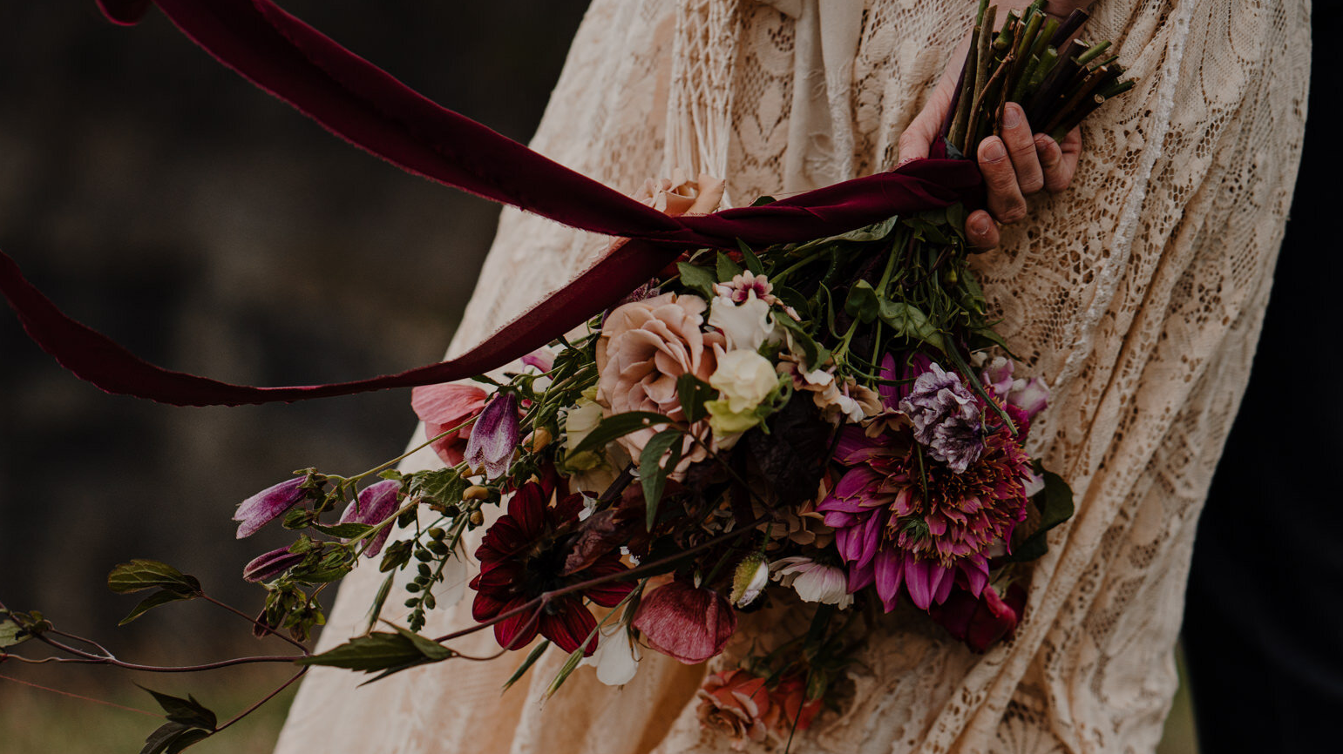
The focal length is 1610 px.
| the ribbon tail located at x=71, y=335 distance to camera (cm) | 84.2 |
| Distance (the ribbon tail located at x=71, y=335, the flower stem bundle located at x=1029, y=75) (cm) | 53.3 |
| camera range to the magenta dahlia located at x=922, y=508 (cm) | 85.4 |
| the flower stem bundle distance from viewpoint (cm) | 87.6 |
| the bridal bouquet located at x=600, y=419 depth value (cm) | 84.9 |
| Euclidean the dark red dahlia located at x=542, y=572–the bridal bouquet located at x=600, y=419 (cm) | 9.1 |
| viewer distance to the dark red dahlia located at x=542, y=572 (cm) | 87.5 |
